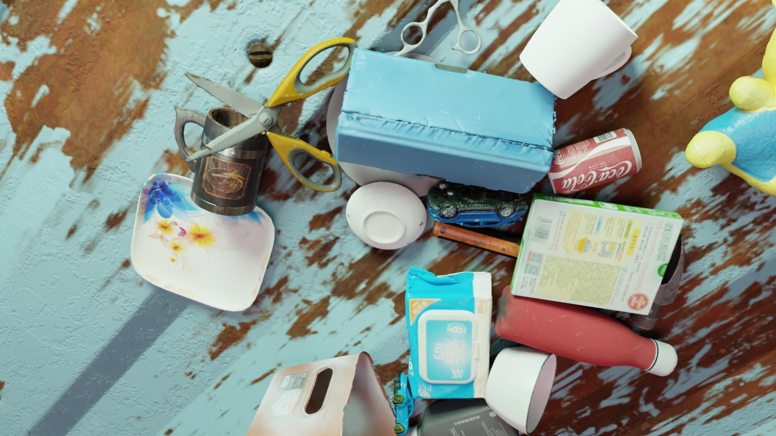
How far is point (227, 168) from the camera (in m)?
0.628
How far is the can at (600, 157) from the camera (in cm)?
63.3
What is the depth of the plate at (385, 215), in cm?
70.3
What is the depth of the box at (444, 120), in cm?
62.5
